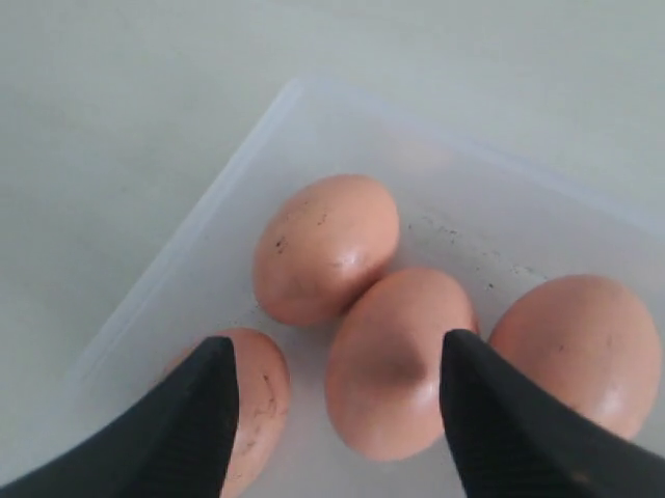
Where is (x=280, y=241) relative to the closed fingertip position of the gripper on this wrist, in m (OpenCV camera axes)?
(-0.017, -0.030, 0.038)

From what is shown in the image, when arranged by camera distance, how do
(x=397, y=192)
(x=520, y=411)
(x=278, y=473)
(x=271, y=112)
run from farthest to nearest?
(x=271, y=112), (x=397, y=192), (x=278, y=473), (x=520, y=411)

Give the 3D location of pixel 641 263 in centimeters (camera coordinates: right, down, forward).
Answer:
(10.7, 1.2, 17.8)

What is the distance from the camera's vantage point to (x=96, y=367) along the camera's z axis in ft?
0.657

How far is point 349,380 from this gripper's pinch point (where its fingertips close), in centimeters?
1.9

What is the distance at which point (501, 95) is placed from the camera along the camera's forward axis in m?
0.214

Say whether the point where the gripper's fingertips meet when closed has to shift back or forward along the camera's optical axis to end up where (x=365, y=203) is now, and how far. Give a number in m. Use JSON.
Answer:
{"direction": "forward", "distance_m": 0.041}

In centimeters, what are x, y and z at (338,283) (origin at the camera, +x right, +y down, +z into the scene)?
(0.2, 1.7, 15.4)

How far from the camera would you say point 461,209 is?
7.74 inches

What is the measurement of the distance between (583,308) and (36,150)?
9.58 inches

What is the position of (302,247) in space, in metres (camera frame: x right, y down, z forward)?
(-0.008, 0.006, 0.155)

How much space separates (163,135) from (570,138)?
0.574 ft

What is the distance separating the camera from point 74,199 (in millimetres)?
233

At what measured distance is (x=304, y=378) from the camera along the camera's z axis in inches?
7.21

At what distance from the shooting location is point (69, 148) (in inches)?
9.66

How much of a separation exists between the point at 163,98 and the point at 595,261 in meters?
0.199

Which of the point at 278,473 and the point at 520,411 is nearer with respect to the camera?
the point at 520,411

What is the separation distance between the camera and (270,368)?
15.1 cm

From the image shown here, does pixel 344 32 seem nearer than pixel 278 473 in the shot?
No

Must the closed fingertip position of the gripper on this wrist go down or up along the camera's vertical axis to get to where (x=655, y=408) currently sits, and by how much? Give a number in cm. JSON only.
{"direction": "down", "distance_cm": 2.2}

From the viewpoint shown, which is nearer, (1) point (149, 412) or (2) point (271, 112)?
(1) point (149, 412)

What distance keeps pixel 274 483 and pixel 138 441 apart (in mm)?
111

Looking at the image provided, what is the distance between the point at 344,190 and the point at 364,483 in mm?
95

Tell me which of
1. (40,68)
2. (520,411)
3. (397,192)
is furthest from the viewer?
(40,68)

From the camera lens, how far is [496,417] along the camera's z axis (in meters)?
0.083

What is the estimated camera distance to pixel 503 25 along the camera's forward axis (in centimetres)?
22.7
